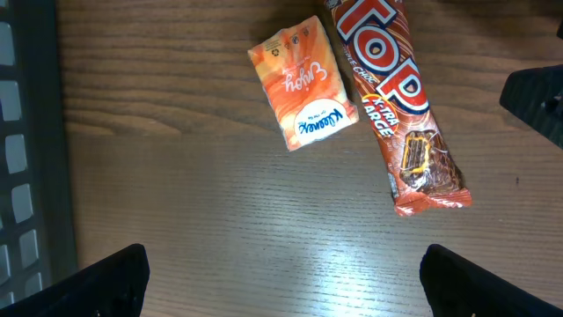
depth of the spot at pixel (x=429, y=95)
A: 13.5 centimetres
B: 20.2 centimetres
B
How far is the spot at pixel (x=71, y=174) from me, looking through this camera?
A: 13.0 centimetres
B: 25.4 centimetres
B
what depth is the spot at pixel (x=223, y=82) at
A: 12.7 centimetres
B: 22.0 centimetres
B
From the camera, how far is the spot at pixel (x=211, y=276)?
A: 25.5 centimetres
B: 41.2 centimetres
A
